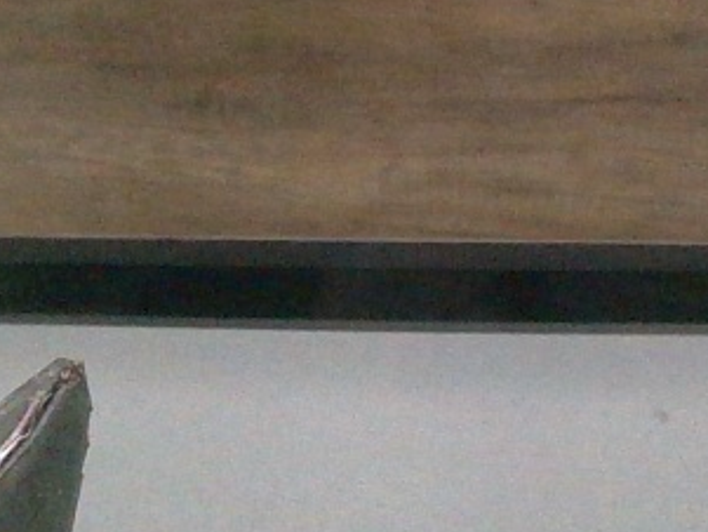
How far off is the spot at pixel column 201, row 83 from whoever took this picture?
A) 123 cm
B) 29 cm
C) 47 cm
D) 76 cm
D
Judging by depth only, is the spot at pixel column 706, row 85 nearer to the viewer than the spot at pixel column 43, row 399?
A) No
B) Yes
A
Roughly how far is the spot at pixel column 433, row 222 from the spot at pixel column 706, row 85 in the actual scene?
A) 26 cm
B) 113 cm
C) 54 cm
A
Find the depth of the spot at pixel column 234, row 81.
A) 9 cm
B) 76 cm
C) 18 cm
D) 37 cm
B
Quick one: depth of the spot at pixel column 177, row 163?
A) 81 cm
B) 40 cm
A
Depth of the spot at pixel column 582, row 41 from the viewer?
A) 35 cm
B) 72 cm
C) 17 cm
B
